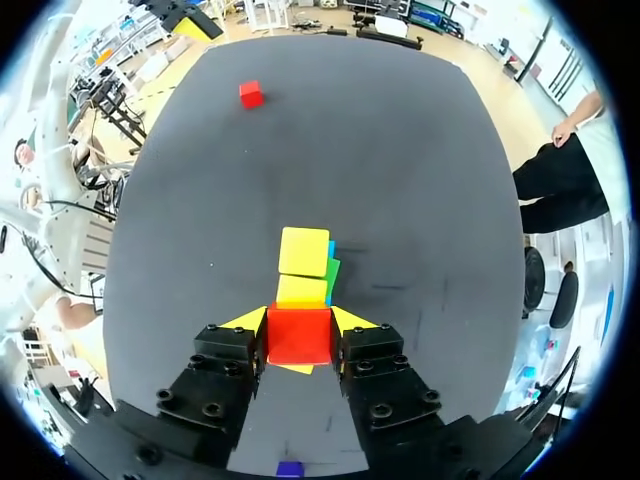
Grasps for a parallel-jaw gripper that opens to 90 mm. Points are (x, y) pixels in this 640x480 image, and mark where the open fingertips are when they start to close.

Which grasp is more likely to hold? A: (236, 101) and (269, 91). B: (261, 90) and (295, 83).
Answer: A

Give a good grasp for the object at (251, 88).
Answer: [[237, 102], [269, 94]]

